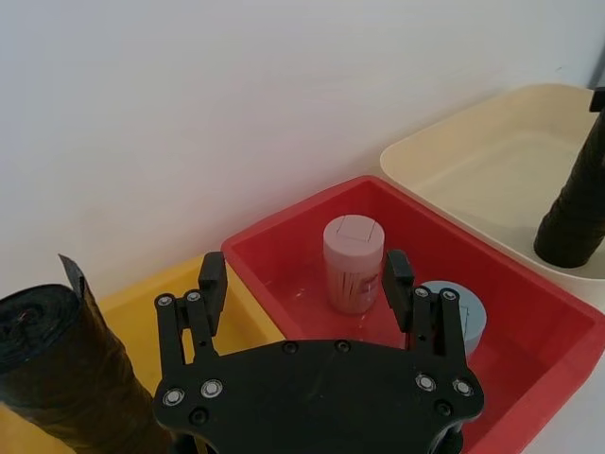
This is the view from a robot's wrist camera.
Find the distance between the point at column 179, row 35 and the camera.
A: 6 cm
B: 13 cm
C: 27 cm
C: 27 cm
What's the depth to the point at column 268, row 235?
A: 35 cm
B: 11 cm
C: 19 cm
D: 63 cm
A: 35 cm
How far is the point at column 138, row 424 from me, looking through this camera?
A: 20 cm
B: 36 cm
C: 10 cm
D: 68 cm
A: 20 cm
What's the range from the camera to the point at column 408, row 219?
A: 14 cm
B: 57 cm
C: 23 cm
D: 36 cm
D: 36 cm
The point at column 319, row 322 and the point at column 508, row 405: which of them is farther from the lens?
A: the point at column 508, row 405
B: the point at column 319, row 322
B: the point at column 319, row 322
